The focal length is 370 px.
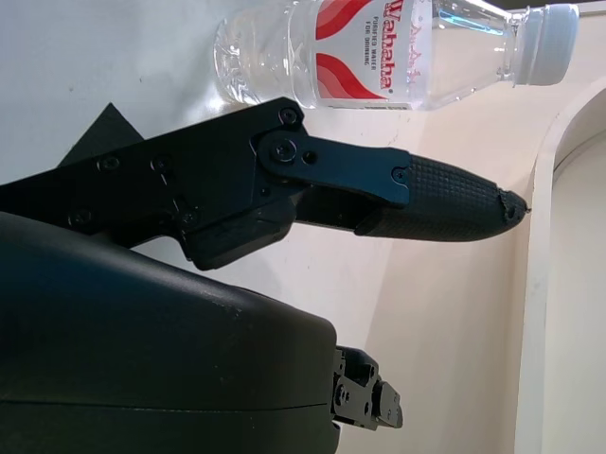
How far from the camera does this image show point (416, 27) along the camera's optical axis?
0.538 ft

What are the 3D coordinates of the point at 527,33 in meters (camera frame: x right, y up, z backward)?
(0.092, 0.082, -0.156)

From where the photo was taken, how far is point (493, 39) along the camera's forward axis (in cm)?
16.2

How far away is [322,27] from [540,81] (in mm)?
103

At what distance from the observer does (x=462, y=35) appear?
0.538 feet

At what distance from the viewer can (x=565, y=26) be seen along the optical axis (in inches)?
5.92

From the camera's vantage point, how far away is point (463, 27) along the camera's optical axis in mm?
163

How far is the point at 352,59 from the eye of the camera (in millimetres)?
178

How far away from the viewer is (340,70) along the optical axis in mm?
182

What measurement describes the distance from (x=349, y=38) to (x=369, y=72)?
0.018 metres

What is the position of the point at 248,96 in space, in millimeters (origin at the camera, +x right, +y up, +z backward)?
(-35, 74, -211)

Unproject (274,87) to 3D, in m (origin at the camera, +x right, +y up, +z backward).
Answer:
(-0.020, 0.077, -0.203)

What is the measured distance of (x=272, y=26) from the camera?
0.189 meters

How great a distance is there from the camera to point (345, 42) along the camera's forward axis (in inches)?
6.93
